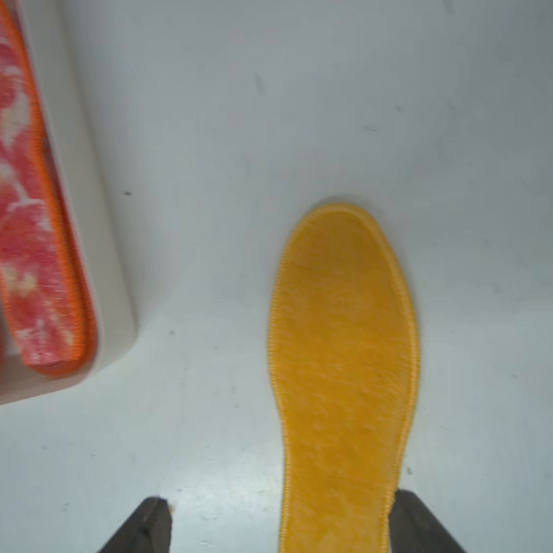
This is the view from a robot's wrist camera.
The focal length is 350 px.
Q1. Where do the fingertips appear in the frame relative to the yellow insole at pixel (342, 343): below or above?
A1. Below

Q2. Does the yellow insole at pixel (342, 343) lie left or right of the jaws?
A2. Right

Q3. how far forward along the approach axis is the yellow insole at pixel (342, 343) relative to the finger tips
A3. ~10 centimetres

